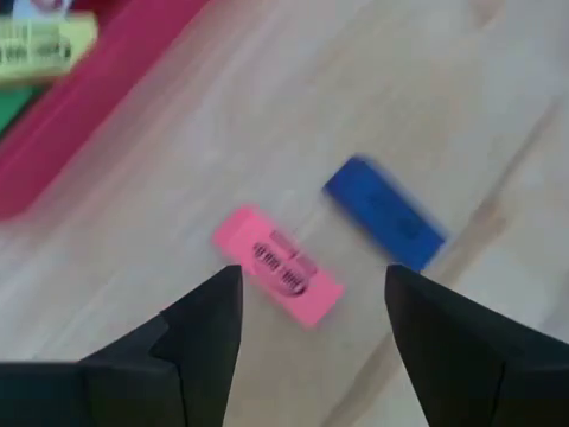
**Tell me the distance between the pink eraser at (277, 266) and the blue eraser at (384, 214). Give it in meters. Round it. Just the number.**
0.05

**Please compare the spot at (333, 24) and the spot at (31, 23) and say which is nearer to the camera.**
spot at (31, 23)

**If I'm looking through this camera, how far away is the pink eraser at (277, 266) (meters)? Round it. Just the number.**
0.14

**Figure out whether the spot at (392, 304) or the spot at (358, 61) is nearer the camera.**
spot at (392, 304)

**Distance of the spot at (94, 301) from the lens (meters)? Round it. Just the number.**
0.14

**distance camera the spot at (298, 261)
Give it in meters. Round it. Just the number.**
0.14

**Can you tell how far the blue eraser at (384, 214) is from the camera (meters)? Round it. Just the number.**
0.15

